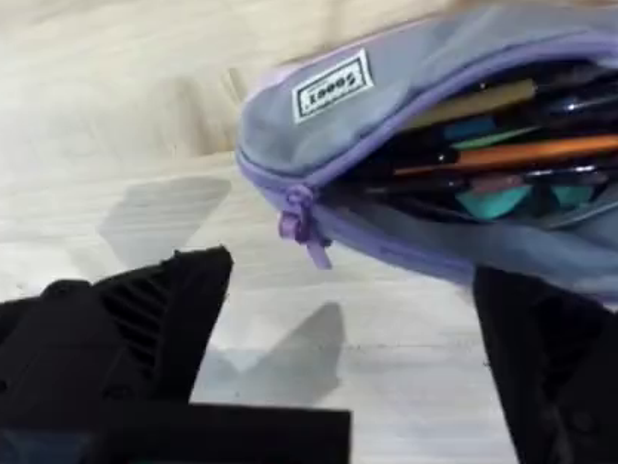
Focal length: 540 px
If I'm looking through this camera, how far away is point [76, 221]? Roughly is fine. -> around 15 inches
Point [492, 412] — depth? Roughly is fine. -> around 14 inches
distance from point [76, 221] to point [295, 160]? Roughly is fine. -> around 9 inches
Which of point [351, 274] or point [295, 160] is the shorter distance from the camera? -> point [295, 160]
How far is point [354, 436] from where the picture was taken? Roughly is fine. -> around 15 inches
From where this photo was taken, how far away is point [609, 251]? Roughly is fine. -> around 9 inches
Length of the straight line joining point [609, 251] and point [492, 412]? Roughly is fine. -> around 7 inches
